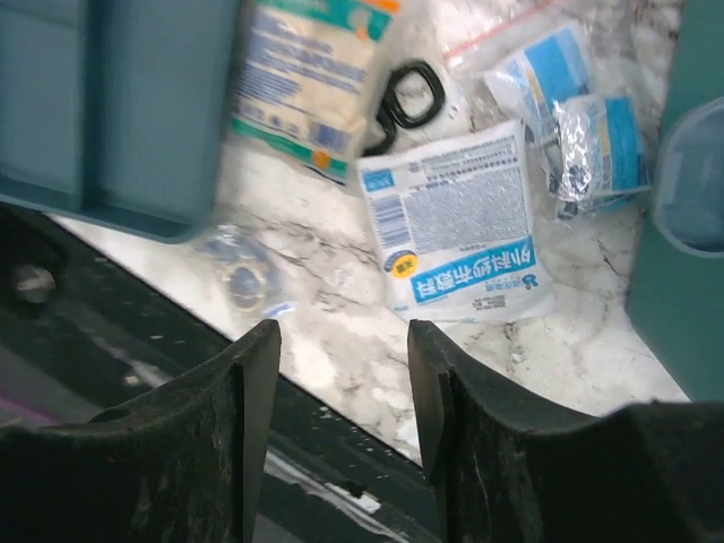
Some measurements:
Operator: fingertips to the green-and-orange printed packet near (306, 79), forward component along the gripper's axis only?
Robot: About 13.7 centimetres.
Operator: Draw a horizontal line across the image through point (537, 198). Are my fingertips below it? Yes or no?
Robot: Yes.
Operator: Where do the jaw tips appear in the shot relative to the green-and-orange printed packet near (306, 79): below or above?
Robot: Below.
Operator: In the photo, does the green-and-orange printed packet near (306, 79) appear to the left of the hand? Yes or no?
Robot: Yes.
